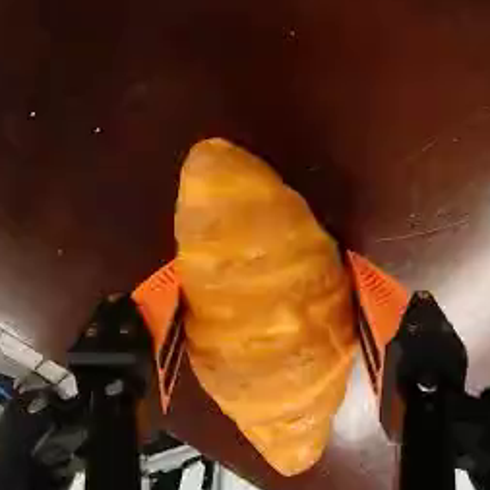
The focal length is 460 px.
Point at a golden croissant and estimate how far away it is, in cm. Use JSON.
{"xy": [262, 274], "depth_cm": 15.2}
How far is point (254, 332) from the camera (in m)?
0.153
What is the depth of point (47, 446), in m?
0.114
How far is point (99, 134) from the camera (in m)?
0.177
